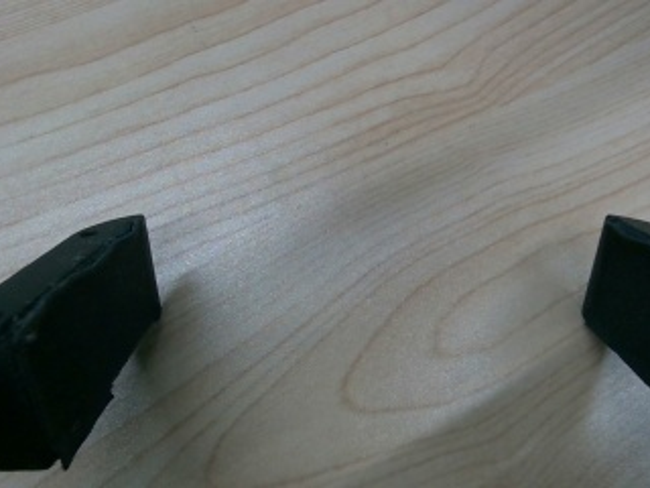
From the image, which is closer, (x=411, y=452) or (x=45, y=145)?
(x=411, y=452)

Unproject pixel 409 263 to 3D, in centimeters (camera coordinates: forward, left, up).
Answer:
(10.8, -2.1, -0.5)

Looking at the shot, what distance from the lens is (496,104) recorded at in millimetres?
122

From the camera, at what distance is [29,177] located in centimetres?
11.5

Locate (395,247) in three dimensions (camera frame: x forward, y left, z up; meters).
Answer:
(0.109, -0.017, -0.001)

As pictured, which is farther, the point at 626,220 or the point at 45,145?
the point at 45,145

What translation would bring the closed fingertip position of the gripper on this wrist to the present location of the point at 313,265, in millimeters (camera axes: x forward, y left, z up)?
(0, 11, -10)

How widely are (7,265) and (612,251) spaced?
0.132 meters

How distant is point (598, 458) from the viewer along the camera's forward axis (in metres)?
0.093

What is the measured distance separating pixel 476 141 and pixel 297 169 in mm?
49

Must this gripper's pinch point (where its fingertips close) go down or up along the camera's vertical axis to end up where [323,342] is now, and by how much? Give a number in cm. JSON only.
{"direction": "down", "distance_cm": 2.7}

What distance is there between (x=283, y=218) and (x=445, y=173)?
44 mm

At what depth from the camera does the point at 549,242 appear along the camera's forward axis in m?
0.108

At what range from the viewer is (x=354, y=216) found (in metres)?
0.111

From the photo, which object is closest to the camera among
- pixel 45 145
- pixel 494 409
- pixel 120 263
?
pixel 120 263

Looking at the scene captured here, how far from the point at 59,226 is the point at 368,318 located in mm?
79

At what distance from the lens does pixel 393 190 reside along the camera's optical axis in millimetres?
114

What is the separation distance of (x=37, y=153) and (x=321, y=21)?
87 millimetres

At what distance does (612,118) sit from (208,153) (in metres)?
0.112

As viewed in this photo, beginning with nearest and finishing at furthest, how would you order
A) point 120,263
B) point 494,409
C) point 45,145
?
point 120,263, point 494,409, point 45,145

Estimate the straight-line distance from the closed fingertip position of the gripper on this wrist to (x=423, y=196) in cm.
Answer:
1.9

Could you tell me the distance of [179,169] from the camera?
116 mm

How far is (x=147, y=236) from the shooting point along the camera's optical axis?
3.33 inches

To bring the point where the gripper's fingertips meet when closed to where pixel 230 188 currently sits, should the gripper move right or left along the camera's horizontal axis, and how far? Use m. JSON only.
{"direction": "left", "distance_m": 0.033}

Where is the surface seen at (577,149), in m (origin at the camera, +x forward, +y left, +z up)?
(0.116, -0.069, 0.026)

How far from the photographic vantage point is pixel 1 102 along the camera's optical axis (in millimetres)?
123
